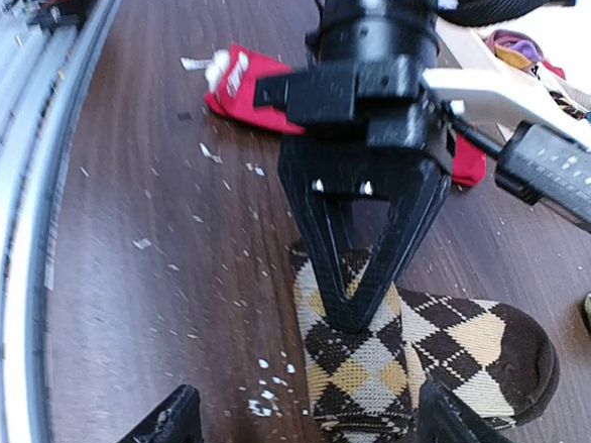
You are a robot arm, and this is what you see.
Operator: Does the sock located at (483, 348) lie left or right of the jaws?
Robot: I'd say right.
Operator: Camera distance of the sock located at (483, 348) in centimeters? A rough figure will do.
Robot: The depth is 17 centimeters.
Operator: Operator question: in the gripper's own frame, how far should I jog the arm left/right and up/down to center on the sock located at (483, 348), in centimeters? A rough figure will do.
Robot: It's 10 centimeters right and 5 centimeters down in the gripper's frame.
